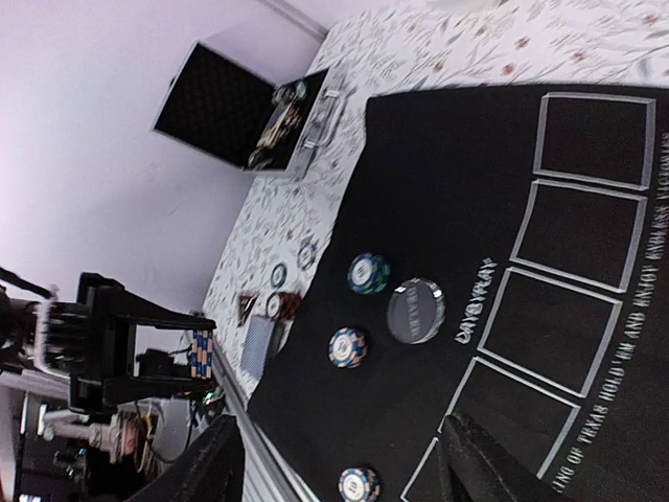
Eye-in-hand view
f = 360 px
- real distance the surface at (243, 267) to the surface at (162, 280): 25 cm
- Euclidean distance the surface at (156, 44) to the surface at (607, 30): 74 cm
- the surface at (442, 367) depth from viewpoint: 28 cm
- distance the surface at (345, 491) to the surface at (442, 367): 16 cm
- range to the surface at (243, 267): 64 cm
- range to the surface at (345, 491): 30 cm
